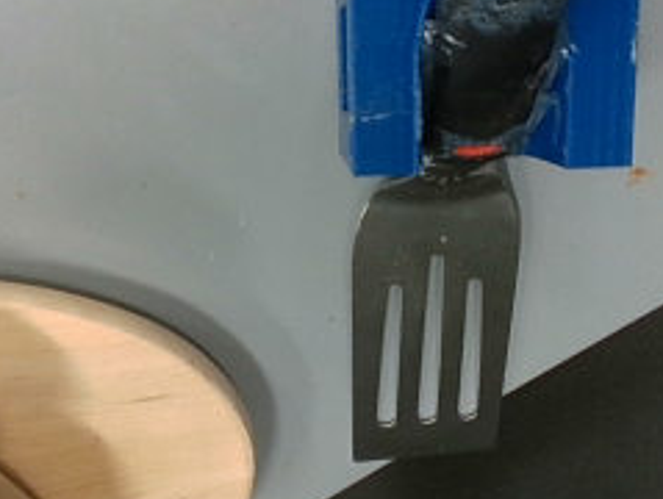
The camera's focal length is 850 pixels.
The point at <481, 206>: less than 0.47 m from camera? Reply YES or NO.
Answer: YES
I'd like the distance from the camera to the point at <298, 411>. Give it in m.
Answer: 0.236 m
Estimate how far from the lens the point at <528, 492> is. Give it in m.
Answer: 0.376 m
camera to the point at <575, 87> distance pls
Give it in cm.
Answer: 14.5 cm
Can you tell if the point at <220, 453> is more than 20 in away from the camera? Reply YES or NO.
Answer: NO
